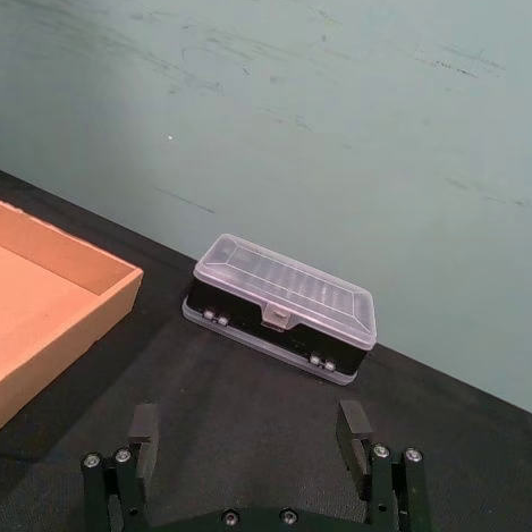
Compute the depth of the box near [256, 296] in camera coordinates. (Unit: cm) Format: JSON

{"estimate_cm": 35}

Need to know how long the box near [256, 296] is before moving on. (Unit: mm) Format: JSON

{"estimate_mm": 151}

